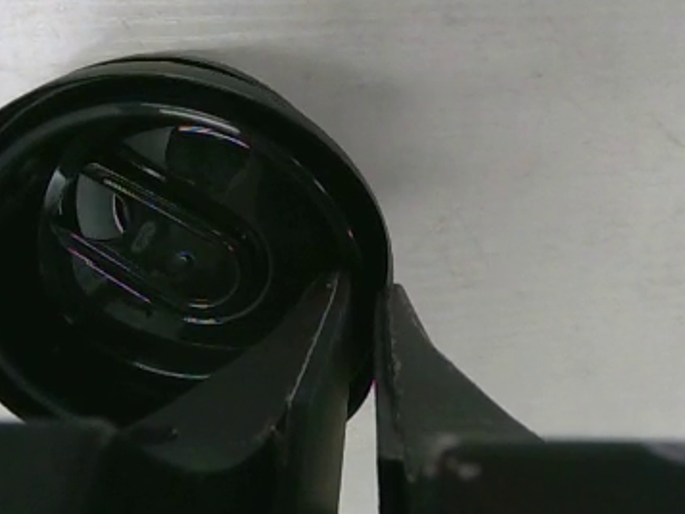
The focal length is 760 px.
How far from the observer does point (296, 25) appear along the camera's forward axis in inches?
7.38

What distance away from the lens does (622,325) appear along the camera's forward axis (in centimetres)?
23.0

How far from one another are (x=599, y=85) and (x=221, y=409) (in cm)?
15.2

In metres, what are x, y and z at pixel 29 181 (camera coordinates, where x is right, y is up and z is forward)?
(-0.061, 0.015, 0.150)

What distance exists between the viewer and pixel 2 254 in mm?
156

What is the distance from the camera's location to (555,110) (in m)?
0.199

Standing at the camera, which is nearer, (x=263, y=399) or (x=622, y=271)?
(x=263, y=399)

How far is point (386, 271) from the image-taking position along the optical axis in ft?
0.491

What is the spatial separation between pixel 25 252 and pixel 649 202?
0.536 ft

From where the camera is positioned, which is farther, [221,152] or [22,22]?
[22,22]

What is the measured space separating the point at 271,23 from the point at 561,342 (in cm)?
12.9

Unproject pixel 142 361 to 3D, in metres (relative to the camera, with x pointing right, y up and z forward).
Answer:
(-0.045, -0.023, 0.175)

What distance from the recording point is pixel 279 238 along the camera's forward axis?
163 millimetres

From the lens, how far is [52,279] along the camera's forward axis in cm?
16.8

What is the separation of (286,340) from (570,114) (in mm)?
126

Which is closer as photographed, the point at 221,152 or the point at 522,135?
the point at 221,152

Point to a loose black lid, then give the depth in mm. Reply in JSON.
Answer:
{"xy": [152, 242], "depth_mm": 166}

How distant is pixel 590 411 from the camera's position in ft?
0.803
